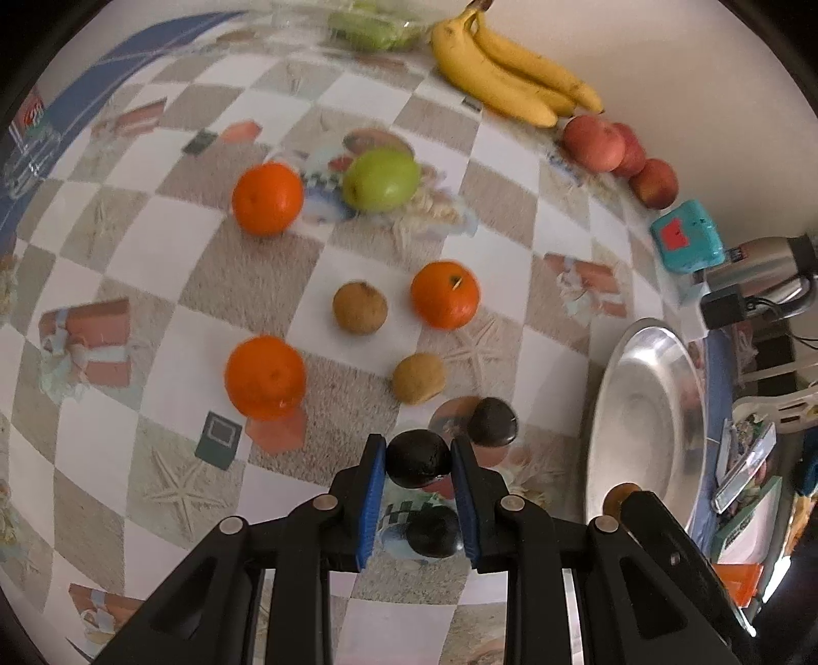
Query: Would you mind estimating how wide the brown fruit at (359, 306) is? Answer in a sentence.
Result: From the image, the width of the brown fruit at (359, 306) is estimated at 0.026 meters.
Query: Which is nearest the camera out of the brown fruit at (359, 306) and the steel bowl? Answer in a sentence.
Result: In the comparison between the brown fruit at (359, 306) and the steel bowl, the closer to the camera is the brown fruit.
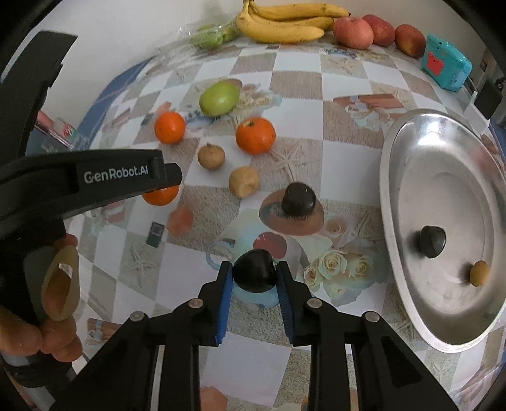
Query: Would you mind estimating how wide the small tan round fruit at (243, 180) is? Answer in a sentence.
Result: From the image, the width of the small tan round fruit at (243, 180) is estimated at 0.026 meters.
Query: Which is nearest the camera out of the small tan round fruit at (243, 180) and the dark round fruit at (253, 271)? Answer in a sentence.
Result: In the comparison between the small tan round fruit at (243, 180) and the dark round fruit at (253, 271), the closer to the camera is the dark round fruit.
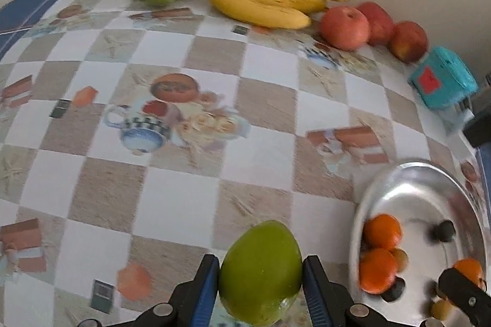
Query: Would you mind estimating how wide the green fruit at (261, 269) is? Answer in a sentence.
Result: From the image, the width of the green fruit at (261, 269) is estimated at 0.035 meters.
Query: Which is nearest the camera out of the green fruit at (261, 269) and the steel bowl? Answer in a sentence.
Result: In the comparison between the green fruit at (261, 269) and the steel bowl, the closer to the camera is the green fruit.
